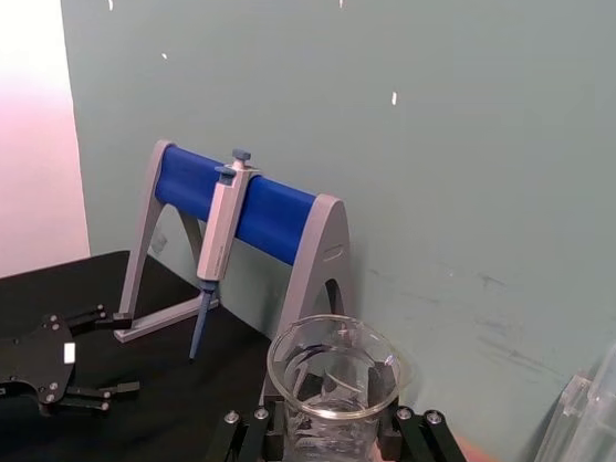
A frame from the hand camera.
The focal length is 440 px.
Pixel <585, 457> further away than pixel <167, 174>? Reply YES or NO.
Answer:
NO
Please estimate how far pixel <167, 174> lies from pixel <141, 66>.
Answer:
About 30.0 centimetres
Say the depth of pixel <64, 443>.
Answer:
About 43.4 centimetres
